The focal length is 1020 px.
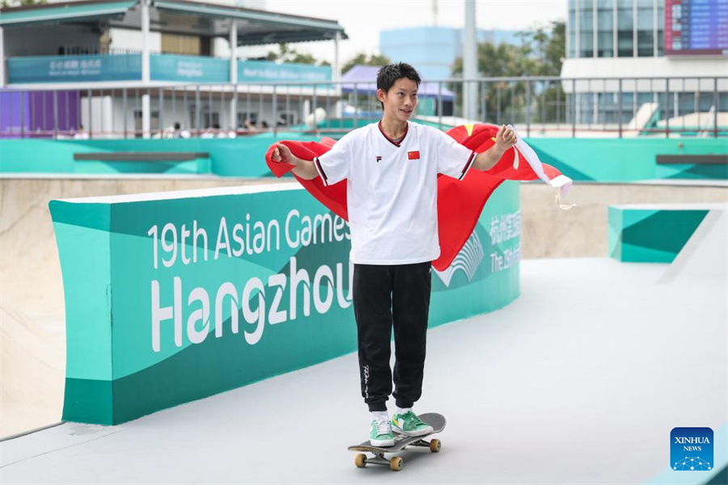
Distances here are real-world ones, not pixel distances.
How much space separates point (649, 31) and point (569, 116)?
1470 inches

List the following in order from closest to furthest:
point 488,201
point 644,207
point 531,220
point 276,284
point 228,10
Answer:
point 276,284, point 488,201, point 644,207, point 531,220, point 228,10

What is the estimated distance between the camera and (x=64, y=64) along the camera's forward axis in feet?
135

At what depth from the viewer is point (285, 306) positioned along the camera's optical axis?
22.6ft

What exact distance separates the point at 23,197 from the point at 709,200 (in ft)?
38.5

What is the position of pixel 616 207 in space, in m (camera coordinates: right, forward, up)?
(3.42, 13.84, 0.48)

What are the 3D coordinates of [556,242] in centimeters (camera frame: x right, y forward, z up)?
(326, 1739, 1)

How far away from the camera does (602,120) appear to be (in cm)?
2028

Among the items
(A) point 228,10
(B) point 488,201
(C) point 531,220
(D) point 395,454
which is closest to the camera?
(D) point 395,454

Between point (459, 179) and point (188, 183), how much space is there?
13.7m

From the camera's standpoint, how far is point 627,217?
1341 centimetres

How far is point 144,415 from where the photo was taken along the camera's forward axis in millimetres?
5680

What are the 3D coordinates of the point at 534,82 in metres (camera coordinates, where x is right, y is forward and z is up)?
(3.04, 18.28, 2.85)

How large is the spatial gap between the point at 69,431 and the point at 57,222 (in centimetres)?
111

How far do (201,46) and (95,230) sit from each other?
4596 cm

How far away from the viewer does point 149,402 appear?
571cm

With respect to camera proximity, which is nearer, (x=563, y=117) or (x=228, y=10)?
(x=563, y=117)

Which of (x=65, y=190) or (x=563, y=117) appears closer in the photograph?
(x=65, y=190)

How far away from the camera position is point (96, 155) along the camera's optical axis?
20.3 m

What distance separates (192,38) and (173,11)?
9.80 metres

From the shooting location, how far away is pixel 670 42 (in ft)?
162

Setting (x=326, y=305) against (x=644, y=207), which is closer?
(x=326, y=305)

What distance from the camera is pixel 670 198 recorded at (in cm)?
1602
